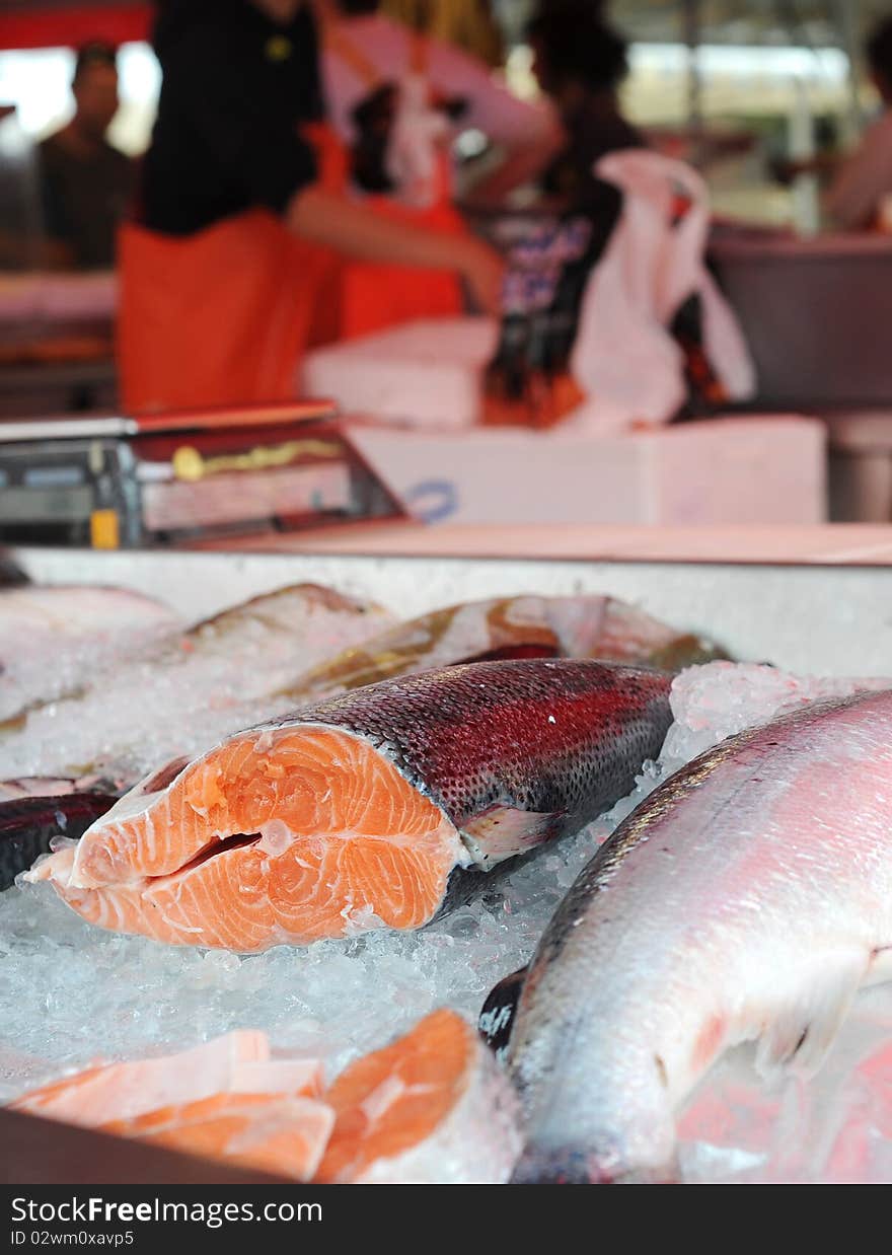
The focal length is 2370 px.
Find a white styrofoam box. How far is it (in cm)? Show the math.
Location: (610, 472)
Opposite edges: (365, 457), (824, 472)
Apparent size = sqrt((824 - 365)**2 + (472 - 457)**2) = 459 px
Real size ~ 75.2 cm
Depth = focal length * real size / apparent size = 2370 * 75.2 / 459 = 388.3 cm
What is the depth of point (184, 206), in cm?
422.6
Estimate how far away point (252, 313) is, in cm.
429.1
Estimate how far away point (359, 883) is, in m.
2.103
